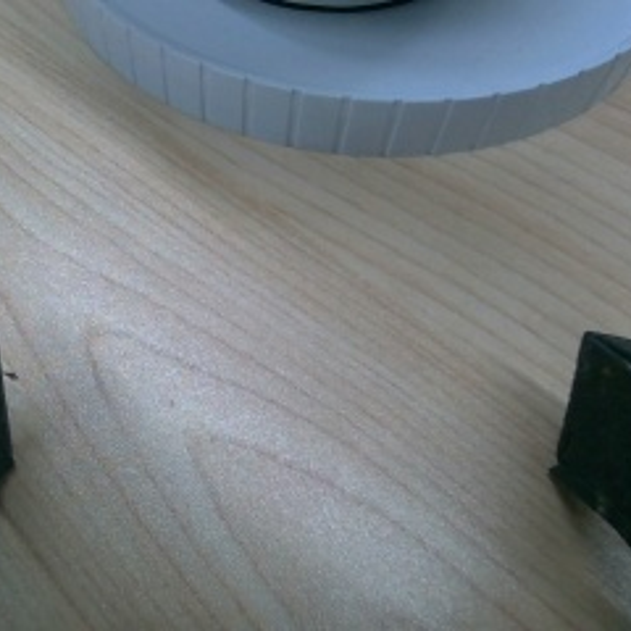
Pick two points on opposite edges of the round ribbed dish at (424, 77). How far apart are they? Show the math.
Real size ≈ 11.3 cm
Edge pixels: (127, 77), (624, 77)
Size in the image = 624 − 127 = 497 px
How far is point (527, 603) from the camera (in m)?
0.085
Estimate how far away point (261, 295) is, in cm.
10.9
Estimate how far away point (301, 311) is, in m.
0.108
